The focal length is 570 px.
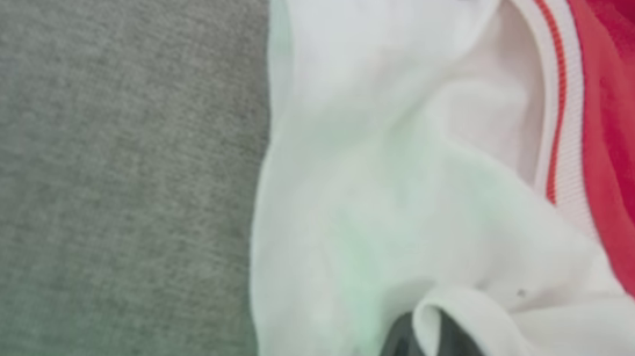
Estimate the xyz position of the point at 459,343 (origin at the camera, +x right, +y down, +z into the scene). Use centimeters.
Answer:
(2.1, 2.5, 8.2)

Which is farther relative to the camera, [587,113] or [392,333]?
[587,113]

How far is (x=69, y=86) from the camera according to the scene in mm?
103

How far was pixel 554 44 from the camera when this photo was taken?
11.4 cm

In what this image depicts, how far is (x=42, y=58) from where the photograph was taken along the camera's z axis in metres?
0.103

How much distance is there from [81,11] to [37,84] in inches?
0.60

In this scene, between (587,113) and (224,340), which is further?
(587,113)

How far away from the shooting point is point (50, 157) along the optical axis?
99 millimetres

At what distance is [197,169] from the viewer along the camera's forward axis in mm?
104

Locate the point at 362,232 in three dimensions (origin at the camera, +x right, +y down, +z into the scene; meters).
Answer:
(0.008, 0.009, 0.099)

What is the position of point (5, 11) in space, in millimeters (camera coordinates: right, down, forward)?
(-49, -26, 104)

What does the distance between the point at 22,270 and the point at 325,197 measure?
4.7 centimetres

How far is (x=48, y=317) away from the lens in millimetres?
92

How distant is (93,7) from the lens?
0.108m

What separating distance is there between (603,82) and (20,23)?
0.382 feet

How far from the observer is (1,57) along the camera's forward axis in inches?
4.01

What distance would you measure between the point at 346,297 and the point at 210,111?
41 mm

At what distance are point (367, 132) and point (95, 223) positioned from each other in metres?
0.047

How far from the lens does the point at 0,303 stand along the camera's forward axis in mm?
91

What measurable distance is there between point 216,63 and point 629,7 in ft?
0.337
